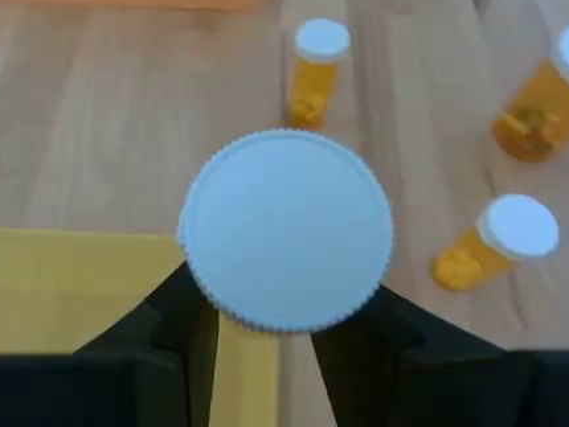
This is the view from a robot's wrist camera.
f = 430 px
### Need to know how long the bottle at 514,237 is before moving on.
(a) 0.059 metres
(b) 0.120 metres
a

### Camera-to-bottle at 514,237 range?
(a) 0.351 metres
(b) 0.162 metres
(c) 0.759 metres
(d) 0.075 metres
b

